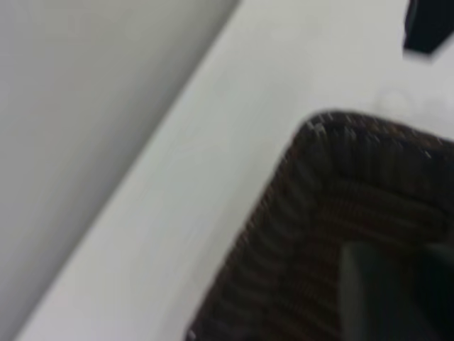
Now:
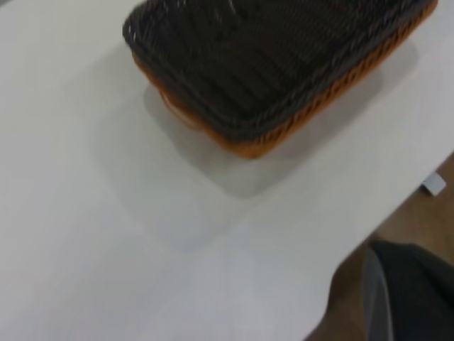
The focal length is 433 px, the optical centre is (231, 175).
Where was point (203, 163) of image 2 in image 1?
out of view
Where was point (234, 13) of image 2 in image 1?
[283, 252]
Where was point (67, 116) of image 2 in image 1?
out of view
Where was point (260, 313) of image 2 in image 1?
out of view
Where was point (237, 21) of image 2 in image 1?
[290, 258]
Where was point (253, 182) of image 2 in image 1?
out of view
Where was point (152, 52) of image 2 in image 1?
out of view
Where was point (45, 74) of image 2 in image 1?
out of view
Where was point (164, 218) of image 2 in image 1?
out of view
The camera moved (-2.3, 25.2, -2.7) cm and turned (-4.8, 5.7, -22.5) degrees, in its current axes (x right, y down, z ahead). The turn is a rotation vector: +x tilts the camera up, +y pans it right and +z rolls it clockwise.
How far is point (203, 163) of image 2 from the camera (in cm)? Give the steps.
In image 1: out of view, so can't triangulate
Depth ≈ 48.8 cm
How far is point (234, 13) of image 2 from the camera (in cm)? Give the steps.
In image 1: (283, 252)
Lens distortion: small
With the camera's turn undone = (283, 252) rotated by (4.8, -5.7, 22.5) degrees = (215, 221)
Parallax in y = 221 − 13 = 208 px
Pixels from centre = 221 − 175 = 46 px
Depth = (focal length × move down − pixels from centre × move ahead) ÷ parallax = (433 × 25.2 − 46 × (-2.7)) ÷ 208 = (10911.6 − (-124.2)) ÷ 208 = 11035.8 ÷ 208 = 53.1 cm
